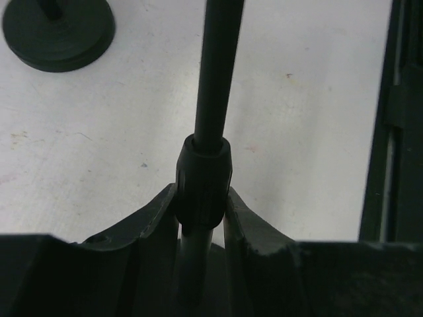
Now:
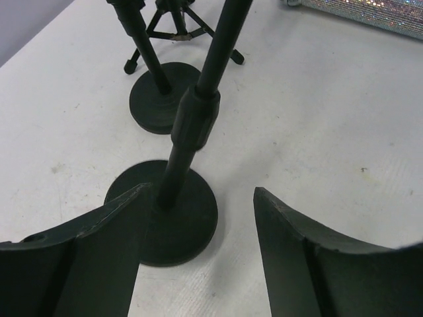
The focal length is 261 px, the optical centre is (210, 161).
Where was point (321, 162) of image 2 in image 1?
[250, 74]
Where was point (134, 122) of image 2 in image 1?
[18, 61]
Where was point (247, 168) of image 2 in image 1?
[178, 92]
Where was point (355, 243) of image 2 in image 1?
on the gripper
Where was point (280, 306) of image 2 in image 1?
on the gripper
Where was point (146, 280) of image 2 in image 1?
hidden
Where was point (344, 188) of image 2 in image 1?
[275, 95]
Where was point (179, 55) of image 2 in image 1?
out of view
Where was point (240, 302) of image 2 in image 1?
hidden
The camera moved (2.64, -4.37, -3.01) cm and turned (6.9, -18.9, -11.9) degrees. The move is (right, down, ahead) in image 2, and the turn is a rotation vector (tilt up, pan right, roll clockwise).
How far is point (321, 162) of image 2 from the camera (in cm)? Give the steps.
Match in image 1: (250, 74)
Lens distortion: small
Without the rotation = (250, 74) rotated by (-6.9, 18.9, 11.9) degrees = (359, 120)
Shift in y = 120 − 162 = -42 px
Pixels from centre = 120 − 161 = -41 px
Depth = (focal length × move down − pixels from centre × move ahead) ÷ shift = (261 × (-4.37) − (-41) × (-3.01)) ÷ (-42) = (-1140.57 − 123.41) ÷ (-42) = -1263.98 ÷ (-42) = 30.1 cm
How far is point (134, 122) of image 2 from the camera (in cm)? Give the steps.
Match in image 1: (18, 61)
Lens distortion: small
Without the rotation = (18, 61) rotated by (-6.9, 18.9, 11.9) degrees = (148, 85)
Shift in y = 85 − 122 = -37 px
Pixels from centre = 85 − 161 = -76 px
Depth = (focal length × move down − pixels from centre × move ahead) ÷ shift = (261 × (-4.37) − (-76) × (-3.01)) ÷ (-37) = (-1140.57 − 228.76) ÷ (-37) = -1369.33 ÷ (-37) = 37.0 cm
